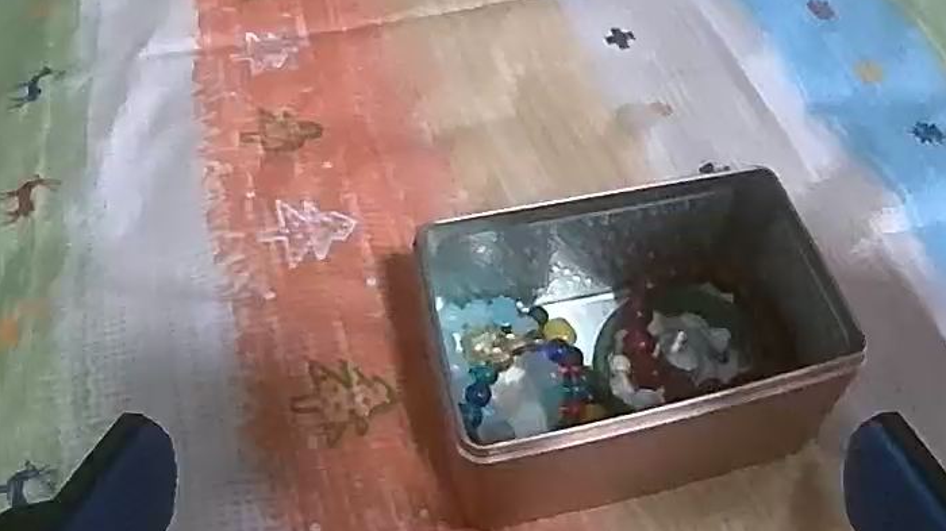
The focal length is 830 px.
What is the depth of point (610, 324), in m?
0.33
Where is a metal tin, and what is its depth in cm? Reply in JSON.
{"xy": [737, 233], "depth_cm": 32.8}
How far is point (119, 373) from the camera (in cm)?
30.3
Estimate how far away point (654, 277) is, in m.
0.34
